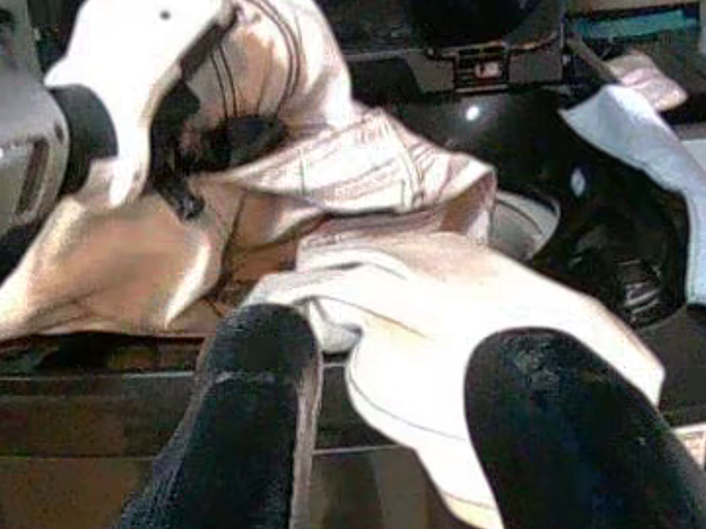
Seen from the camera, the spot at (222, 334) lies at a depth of 94 mm.
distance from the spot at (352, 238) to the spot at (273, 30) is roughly 114 mm
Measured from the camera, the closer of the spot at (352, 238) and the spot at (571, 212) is the spot at (352, 238).
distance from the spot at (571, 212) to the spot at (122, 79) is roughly 371 mm
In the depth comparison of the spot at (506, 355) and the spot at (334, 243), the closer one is the spot at (506, 355).
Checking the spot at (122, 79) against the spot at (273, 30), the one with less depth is the spot at (122, 79).
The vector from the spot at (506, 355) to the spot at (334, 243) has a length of 332 mm.
